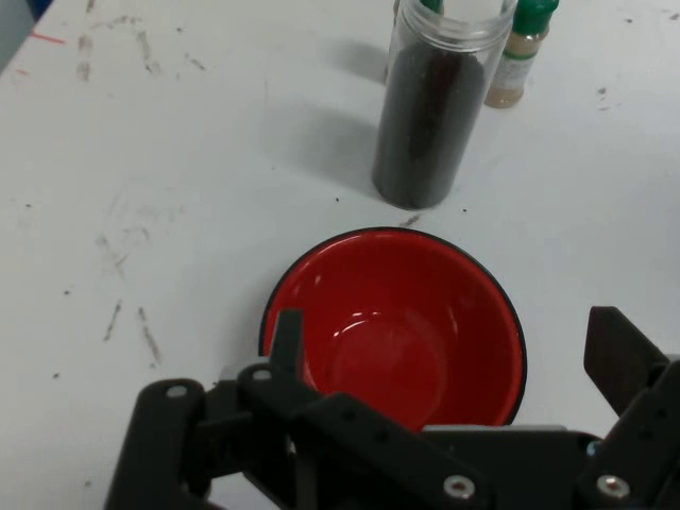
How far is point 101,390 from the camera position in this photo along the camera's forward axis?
0.412 meters

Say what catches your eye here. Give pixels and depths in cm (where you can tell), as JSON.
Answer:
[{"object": "clear jar", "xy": [435, 106]}, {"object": "spice bottle", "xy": [517, 55], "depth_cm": 49.3}, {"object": "red bowl", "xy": [394, 324], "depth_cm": 43.3}]

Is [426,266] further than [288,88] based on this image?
No

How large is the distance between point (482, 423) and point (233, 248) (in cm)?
21.4

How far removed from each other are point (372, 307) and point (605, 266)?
0.177 meters

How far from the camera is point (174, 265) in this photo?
458 mm

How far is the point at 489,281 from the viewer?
39.6 centimetres

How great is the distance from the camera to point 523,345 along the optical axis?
1.238 ft

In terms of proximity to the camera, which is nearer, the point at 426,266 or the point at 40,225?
the point at 426,266

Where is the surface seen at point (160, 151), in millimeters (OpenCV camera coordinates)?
(-141, -81, 506)

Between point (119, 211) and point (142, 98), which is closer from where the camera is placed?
point (119, 211)

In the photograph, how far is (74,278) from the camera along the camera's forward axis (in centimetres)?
44.9

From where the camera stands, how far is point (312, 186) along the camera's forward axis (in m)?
0.496

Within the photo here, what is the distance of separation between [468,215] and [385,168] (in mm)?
76

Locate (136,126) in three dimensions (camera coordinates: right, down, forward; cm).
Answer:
(-16.3, -10.2, 51.7)

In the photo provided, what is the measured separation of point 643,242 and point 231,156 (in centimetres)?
32.0

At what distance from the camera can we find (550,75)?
22.14 inches

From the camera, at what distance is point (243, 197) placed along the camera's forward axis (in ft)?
1.604
